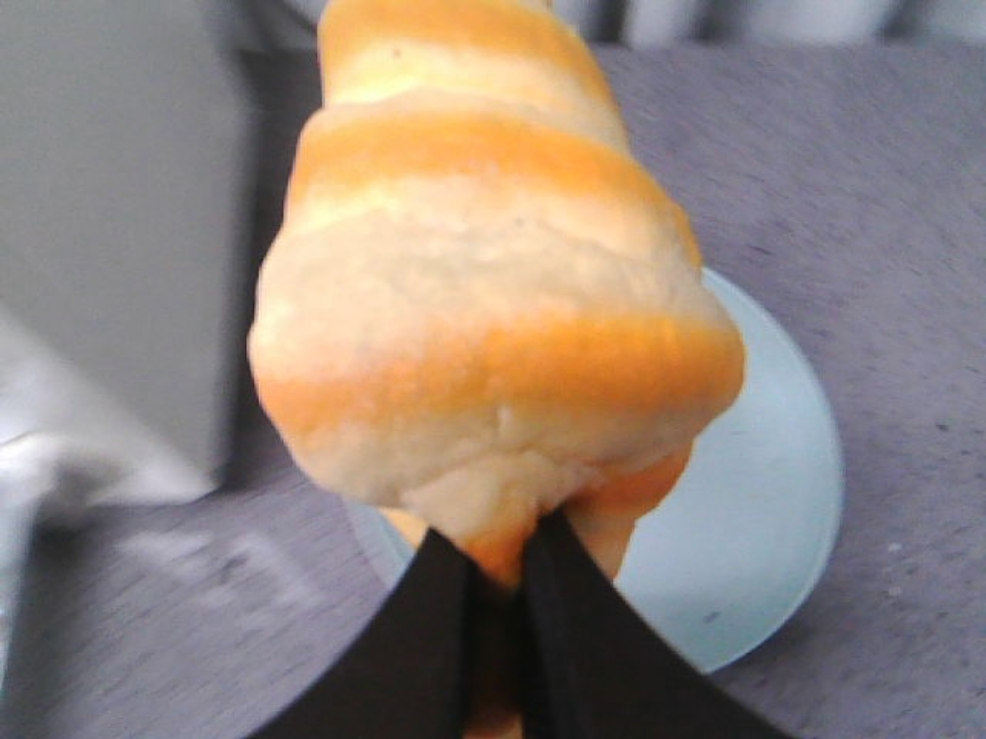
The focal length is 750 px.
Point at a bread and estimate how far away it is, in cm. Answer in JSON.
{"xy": [490, 339], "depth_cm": 9.8}
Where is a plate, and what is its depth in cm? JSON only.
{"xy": [727, 558], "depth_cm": 30.9}
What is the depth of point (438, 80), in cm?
11.6
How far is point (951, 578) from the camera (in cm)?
31.6
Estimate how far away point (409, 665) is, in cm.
7.2
